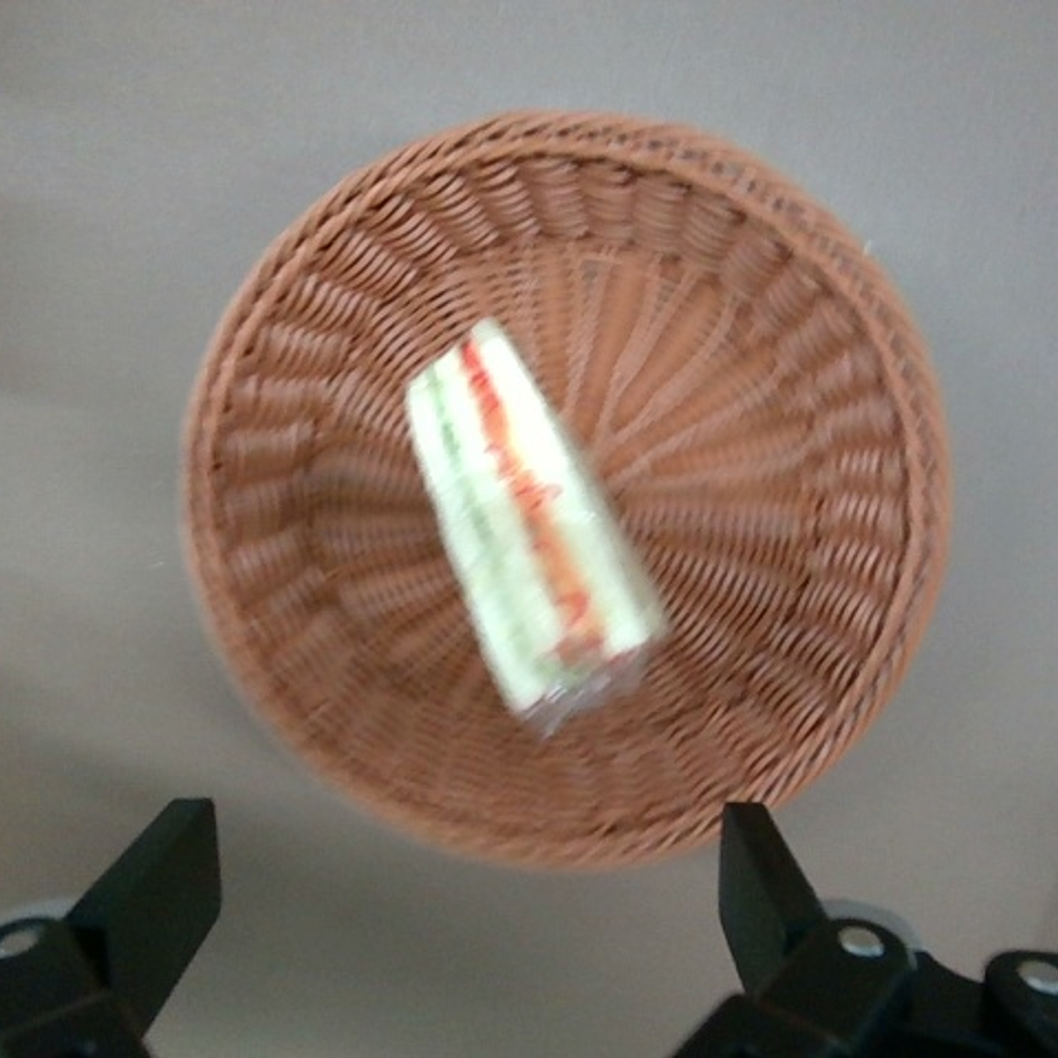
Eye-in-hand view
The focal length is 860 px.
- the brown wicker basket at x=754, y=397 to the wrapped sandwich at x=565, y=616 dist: 14.6cm.
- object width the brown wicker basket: 28.5cm.
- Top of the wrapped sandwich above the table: 13.1cm.
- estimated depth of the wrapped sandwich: 26.1cm.
